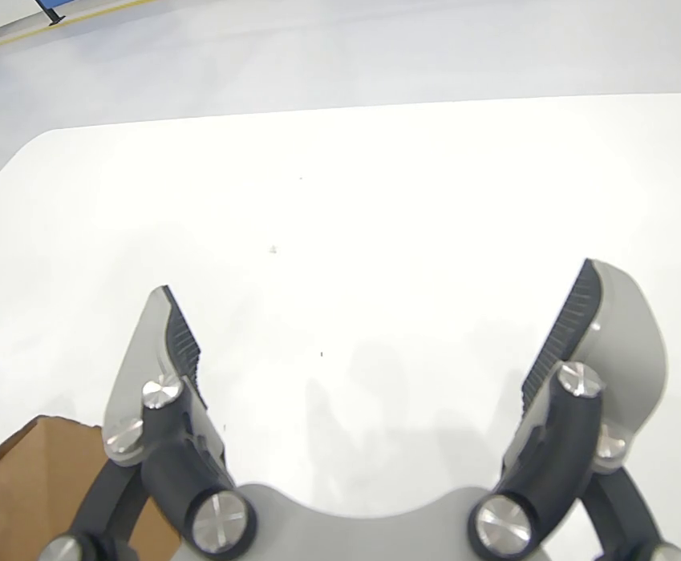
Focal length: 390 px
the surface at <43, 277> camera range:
0.402 m
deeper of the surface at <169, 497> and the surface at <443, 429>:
The surface at <443, 429>
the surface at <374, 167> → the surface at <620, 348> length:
0.297 m
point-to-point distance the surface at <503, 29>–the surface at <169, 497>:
1.989 m
